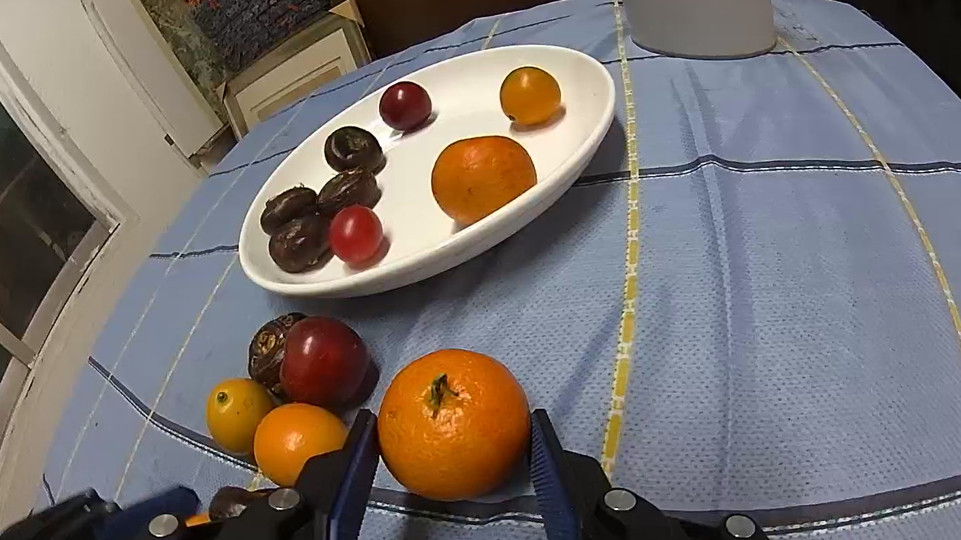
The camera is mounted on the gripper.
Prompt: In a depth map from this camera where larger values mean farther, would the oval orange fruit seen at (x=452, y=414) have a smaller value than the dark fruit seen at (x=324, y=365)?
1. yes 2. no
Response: 1

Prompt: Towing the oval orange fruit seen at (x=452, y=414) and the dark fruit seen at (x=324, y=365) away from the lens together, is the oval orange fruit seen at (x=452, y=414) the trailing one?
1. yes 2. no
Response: 1

